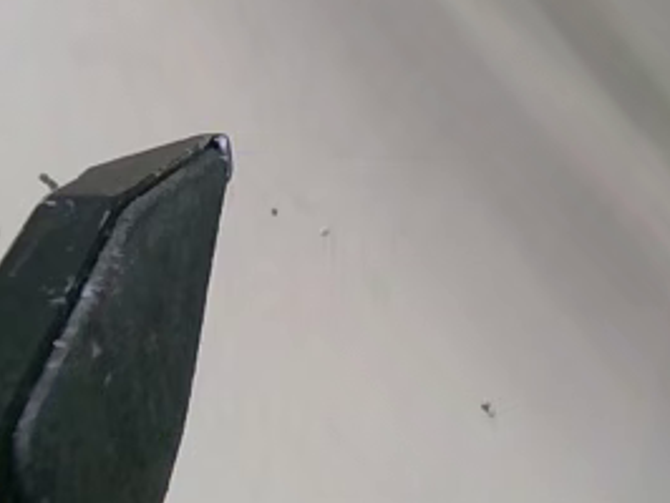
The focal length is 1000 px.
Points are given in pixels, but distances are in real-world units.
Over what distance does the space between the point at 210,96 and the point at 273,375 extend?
75 millimetres

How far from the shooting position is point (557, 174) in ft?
1.161

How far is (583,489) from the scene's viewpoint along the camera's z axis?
277 mm

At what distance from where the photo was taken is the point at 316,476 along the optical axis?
0.733 ft

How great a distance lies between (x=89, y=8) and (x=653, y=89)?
29.4cm

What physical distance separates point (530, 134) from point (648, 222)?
0.218ft

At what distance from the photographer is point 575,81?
1.316ft

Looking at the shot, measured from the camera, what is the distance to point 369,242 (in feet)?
0.887

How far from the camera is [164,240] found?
8.8cm

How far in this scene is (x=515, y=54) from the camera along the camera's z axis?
1.235 ft

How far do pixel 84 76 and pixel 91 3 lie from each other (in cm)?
2.4

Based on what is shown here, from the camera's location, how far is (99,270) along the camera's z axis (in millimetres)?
75

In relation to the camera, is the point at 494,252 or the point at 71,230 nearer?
the point at 71,230

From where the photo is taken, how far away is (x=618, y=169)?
0.384 metres

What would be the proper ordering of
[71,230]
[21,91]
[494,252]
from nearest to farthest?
[71,230], [21,91], [494,252]

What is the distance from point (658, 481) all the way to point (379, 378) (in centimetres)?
10.9

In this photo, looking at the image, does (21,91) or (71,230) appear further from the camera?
(21,91)

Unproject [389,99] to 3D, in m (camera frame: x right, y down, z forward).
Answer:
(0.017, -0.047, 0.308)

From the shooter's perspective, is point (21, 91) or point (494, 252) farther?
point (494, 252)

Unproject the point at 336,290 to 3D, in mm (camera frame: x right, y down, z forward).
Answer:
(1, 9, 255)

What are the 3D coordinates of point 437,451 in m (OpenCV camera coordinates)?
(0.025, 0.048, 0.249)

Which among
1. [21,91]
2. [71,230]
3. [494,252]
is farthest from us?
[494,252]

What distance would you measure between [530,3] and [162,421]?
353 mm
